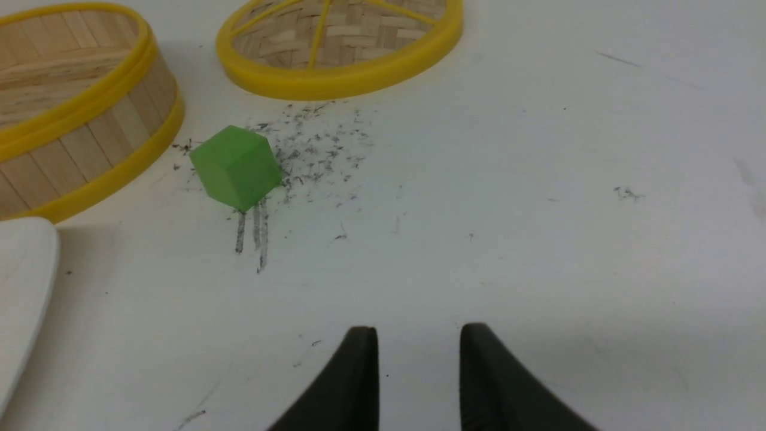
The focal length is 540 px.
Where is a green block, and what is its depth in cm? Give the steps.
Position in the image: (236, 166)
Edges: (216, 134), (259, 201)
Size in the image = sqrt((259 - 216)^2 + (201 - 134)^2) = 80 px
Actual size: about 4.8 cm
Depth = focal length * actual size / size in the image = 540 * 4.8 / 80 = 32.4 cm
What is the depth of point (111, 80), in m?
0.347
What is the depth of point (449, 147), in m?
0.358
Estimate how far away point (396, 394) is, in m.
0.234
